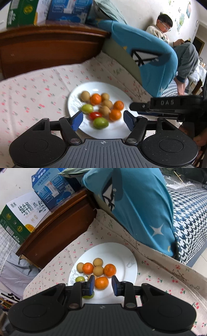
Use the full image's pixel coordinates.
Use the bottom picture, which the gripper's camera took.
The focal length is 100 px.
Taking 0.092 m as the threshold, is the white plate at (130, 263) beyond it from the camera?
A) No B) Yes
B)
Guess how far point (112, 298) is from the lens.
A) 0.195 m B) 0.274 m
A)
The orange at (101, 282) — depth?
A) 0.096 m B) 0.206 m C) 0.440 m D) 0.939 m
B)
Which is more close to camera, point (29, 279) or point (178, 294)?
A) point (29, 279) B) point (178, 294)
B)
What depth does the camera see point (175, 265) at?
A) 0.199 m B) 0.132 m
B)
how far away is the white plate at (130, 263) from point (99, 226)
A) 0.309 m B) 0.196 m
B)
